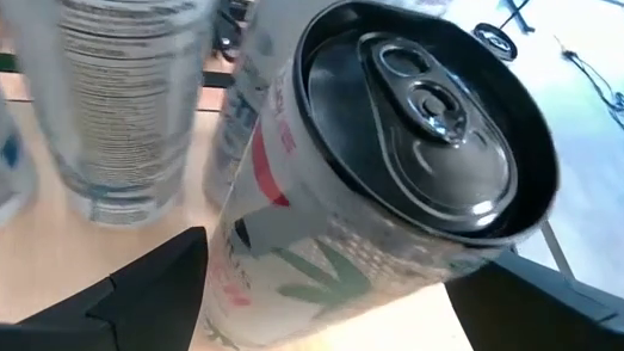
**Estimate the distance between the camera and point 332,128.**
The depth is 6.5 centimeters.

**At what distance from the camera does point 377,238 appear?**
6.4 centimeters, roughly.

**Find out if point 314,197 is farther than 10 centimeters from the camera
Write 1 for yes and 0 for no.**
0

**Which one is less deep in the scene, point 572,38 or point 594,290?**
Point 594,290, I think.

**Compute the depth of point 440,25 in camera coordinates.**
Roughly 8.1 centimeters.

